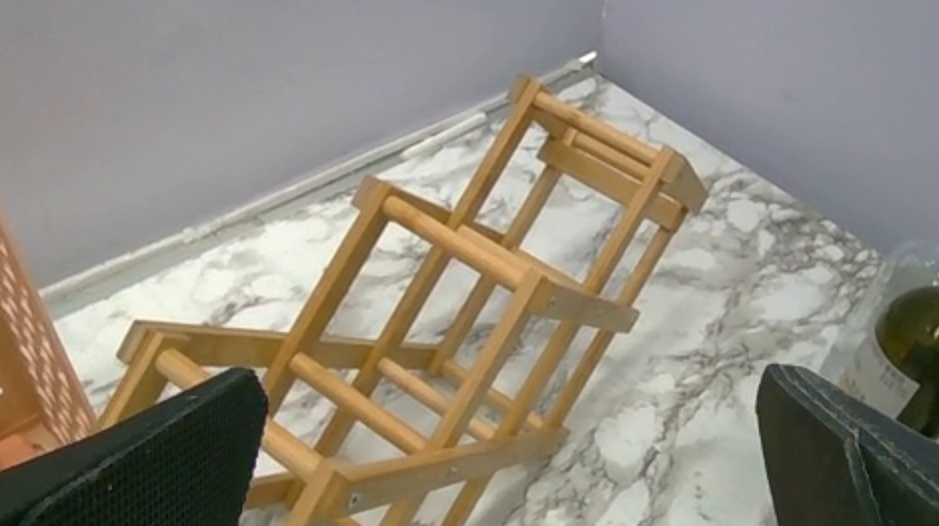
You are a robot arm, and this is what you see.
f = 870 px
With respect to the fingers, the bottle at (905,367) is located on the right.
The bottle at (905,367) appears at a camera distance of 53 cm.
